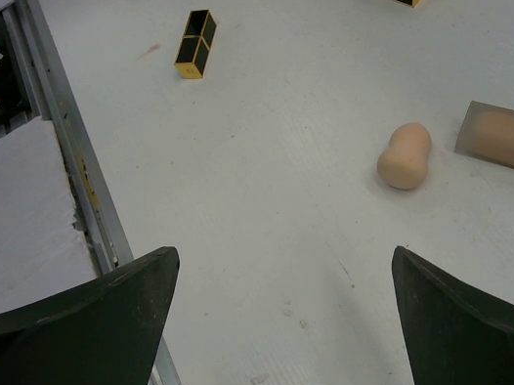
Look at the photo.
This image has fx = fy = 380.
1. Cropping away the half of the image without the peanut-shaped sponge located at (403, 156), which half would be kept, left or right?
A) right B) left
A
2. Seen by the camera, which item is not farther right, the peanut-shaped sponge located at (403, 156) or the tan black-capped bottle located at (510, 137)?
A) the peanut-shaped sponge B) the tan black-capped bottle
A
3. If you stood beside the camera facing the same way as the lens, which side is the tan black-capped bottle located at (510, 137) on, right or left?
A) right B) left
A
